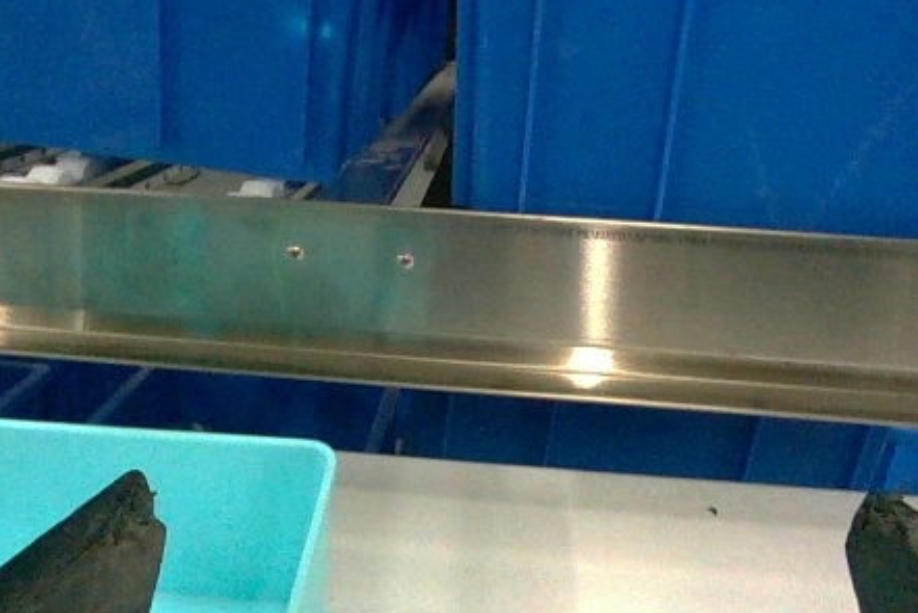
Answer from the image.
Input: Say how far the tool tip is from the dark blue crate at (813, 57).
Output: About 342 mm straight-line.
